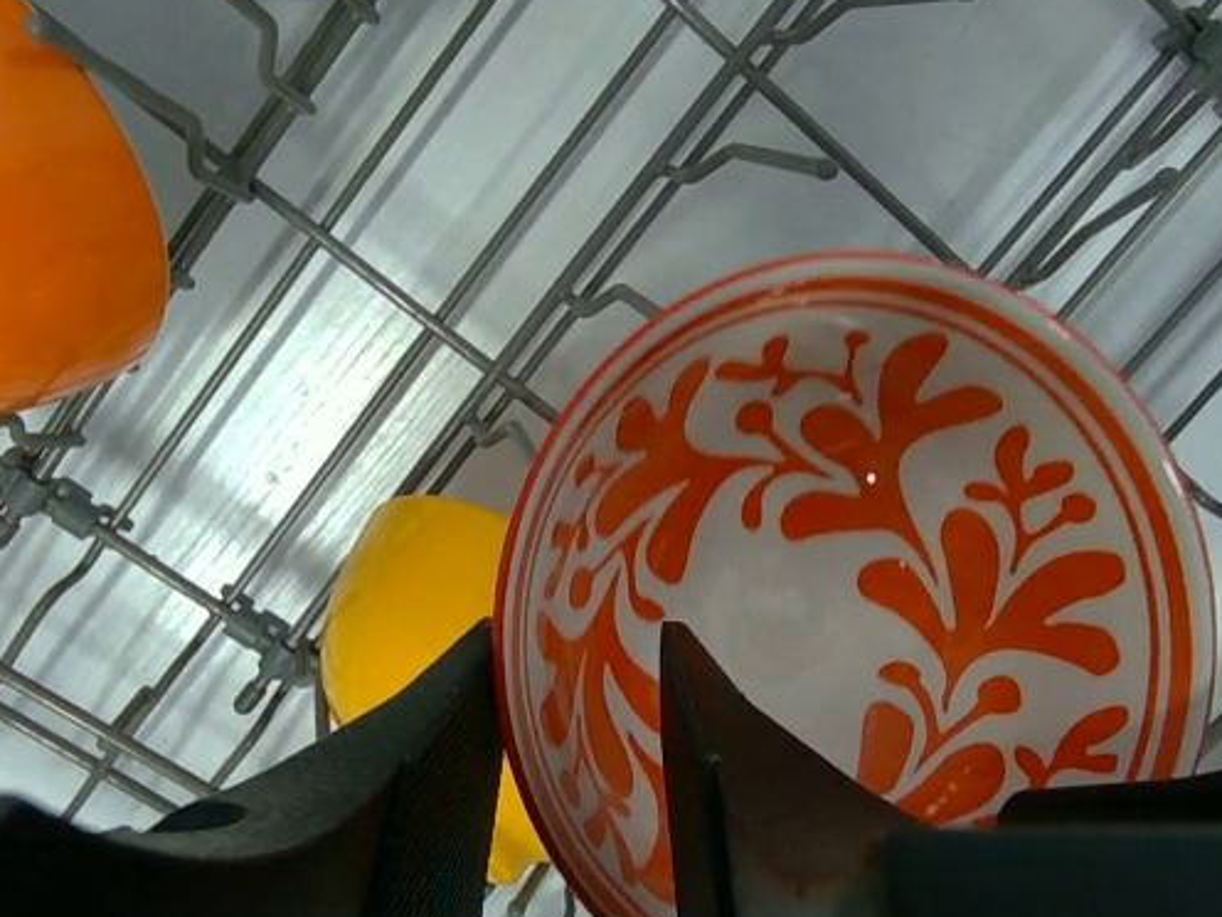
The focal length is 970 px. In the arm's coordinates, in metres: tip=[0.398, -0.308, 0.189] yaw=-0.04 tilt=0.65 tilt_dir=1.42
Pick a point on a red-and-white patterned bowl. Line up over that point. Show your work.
Red-and-white patterned bowl: at (856, 467)
Going straight down, the gripper lands at: (580, 633)
Gap right in the image: about 0.049 m
Gap up in the image: about 0.022 m
Image right, in the arm's axes = (cos(yaw), sin(yaw)) = (cos(-0.04), sin(-0.04)) = (0.999, -0.040)
Image up, in the arm's axes = (-sin(yaw), cos(yaw)) = (0.040, 0.999)
Move = gap right * image right + gap up * image up = 0.049 * (0.999, -0.040) + 0.022 * (0.040, 0.999) = (0.050, 0.020) m
Target = tip + move = (0.398, -0.308) + (0.050, 0.020) = (0.448, -0.288) m
Distance to move = sqrt(0.050^2 + 0.020^2) = 0.054 m
Lined up before moving (within 0.02 m)? 0.054 >= 0.02, so no
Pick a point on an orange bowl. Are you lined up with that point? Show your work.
Orange bowl: at (1, 257)
Going straight down, the gripper lands at: (580, 633)
Gap right in the image: about -0.110 m
Gap up in the image: about 0.058 m
Image right, in the arm's axes = (cos(yaw), sin(yaw)) = (cos(-0.04), sin(-0.04)) = (0.999, -0.040)
Image up, in the arm's axes = (-sin(yaw), cos(yaw)) = (0.040, 0.999)
Move = gap right * image right + gap up * image up = -0.110 * (0.999, -0.040) + 0.058 * (0.040, 0.999) = (-0.108, 0.062) m
Target = tip + move = (0.398, -0.308) + (-0.108, 0.062) = (0.290, -0.246) m
Distance to move = sqrt((-0.108)^2 + 0.062^2) = 0.125 m
Lined up (within 0.02 m)? 0.125 >= 0.02, so no
